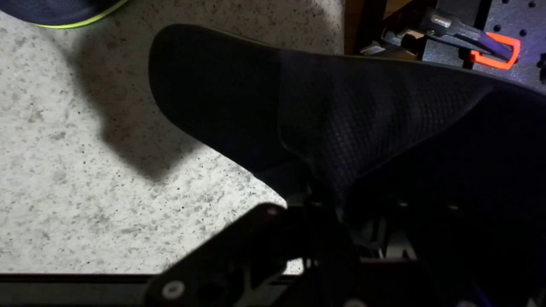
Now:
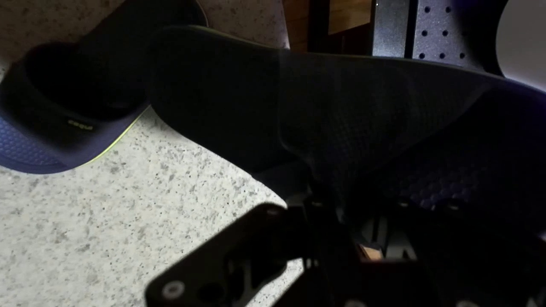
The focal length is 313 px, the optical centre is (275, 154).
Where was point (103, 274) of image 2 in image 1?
[73, 175]
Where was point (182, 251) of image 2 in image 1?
[168, 168]
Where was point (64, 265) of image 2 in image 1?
[32, 153]
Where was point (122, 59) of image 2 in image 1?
out of view
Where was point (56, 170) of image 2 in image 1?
[43, 20]
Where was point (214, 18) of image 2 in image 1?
out of view
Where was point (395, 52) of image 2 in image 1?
out of view
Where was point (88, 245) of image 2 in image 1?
[63, 134]
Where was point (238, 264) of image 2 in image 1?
on the gripper
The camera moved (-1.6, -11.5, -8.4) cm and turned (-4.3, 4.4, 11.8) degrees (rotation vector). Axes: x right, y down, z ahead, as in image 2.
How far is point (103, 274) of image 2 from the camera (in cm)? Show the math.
In image 1: (73, 175)
Lens distortion: small
Without the rotation = (73, 175) rotated by (4.3, -4.4, -11.8) degrees = (46, 197)
Shift in y = 197 − 274 = -77 px
Pixels from centre = 197 − 154 = 43 px
Depth = (focal length × move down − pixels from centre × move ahead) ÷ shift = (313 × (-11.5) − 43 × (-8.4)) ÷ (-77) = (-3599.5 − (-361.2)) ÷ (-77) = -3238.3 ÷ (-77) = 42.1 cm
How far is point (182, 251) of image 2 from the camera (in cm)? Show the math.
In image 1: (168, 168)
Lens distortion: small
Without the rotation = (168, 168) rotated by (4.3, -4.4, -11.8) degrees = (144, 169)
Shift in y = 169 − 251 = -82 px
Pixels from centre = 169 − 154 = 15 px
Depth = (focal length × move down − pixels from centre × move ahead) ÷ shift = (313 × (-11.5) − 15 × (-8.4)) ÷ (-82) = (-3599.5 − (-126)) ÷ (-82) = -3473.5 ÷ (-82) = 42.4 cm
